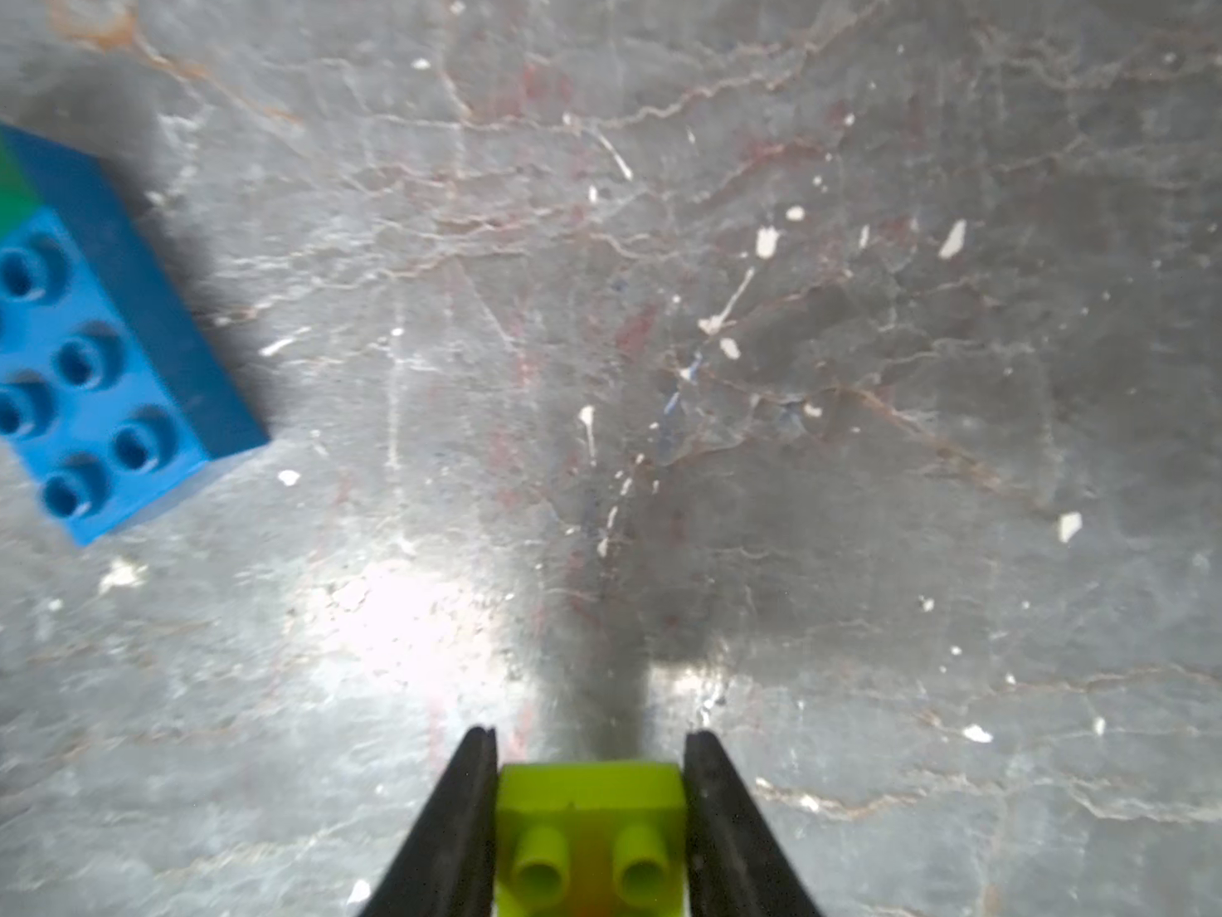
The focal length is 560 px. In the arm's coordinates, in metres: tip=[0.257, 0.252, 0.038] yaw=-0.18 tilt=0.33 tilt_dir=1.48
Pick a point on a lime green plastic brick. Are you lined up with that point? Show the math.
Lime green plastic brick: at (588, 821)
Spot straight below the gripper: (606, 755)
Error right in the image ≈ -0.002 m
Error up in the image ≈ 0.001 m
Image right, in the arm's axes = (cos(yaw), sin(yaw)) = (cos(-0.18), sin(-0.18)) = (0.984, -0.179)
Image up, in the arm's axes = (-sin(yaw), cos(yaw)) = (0.179, 0.984)
Move = error right × image right + error up × image up = -0.002 × (0.984, -0.179) + 0.001 × (0.179, 0.984) = (-0.002, 0.001) m
Target = tip + move = (0.257, 0.252) + (-0.002, 0.001) = (0.255, 0.253) m
Length of the move = √((-0.002)² + 0.001²) = 0.002 m
Lined up (within 0.02 m)? 0.002 < 0.02, so yes
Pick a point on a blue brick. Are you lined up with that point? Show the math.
Blue brick: at (62, 323)
Spot straight below the gripper: (606, 755)
Error right in the image ≈ -0.095 m
Error up in the image ≈ 0.068 m
Image right, in the arm's axes = (cos(yaw), sin(yaw)) = (cos(-0.18), sin(-0.18)) = (0.984, -0.179)
Image up, in the arm's axes = (-sin(yaw), cos(yaw)) = (0.179, 0.984)
Move = error right × image right + error up × image up = -0.095 × (0.984, -0.179) + 0.068 × (0.179, 0.984) = (-0.081, 0.084) m
Target = tip + move = (0.257, 0.252) + (-0.081, 0.084) = (0.176, 0.336) m
Length of the move = √((-0.081)² + 0.084²) = 0.117 m
Lined up (within 0.02 m)? 0.117 ≥ 0.02, so no
